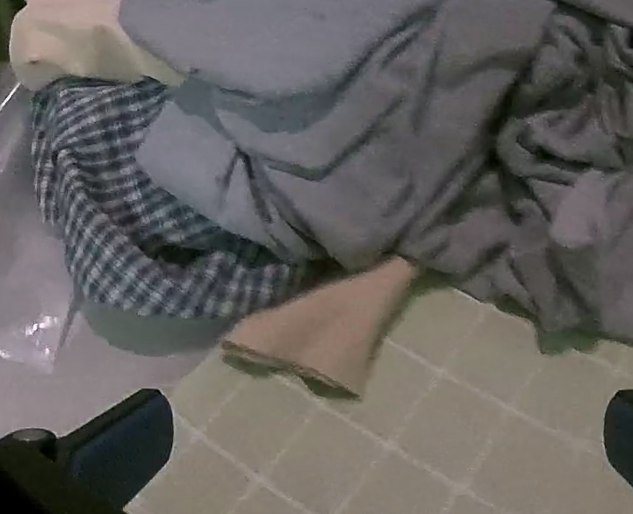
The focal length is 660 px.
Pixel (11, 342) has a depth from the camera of 34.3 cm.
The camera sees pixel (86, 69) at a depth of 37.2 cm.
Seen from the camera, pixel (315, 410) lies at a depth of 32.1 cm.
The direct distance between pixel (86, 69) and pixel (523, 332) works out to 30.0 cm.
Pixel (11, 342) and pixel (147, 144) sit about 13.7 cm from each other.
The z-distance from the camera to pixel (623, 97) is 36.3 cm.
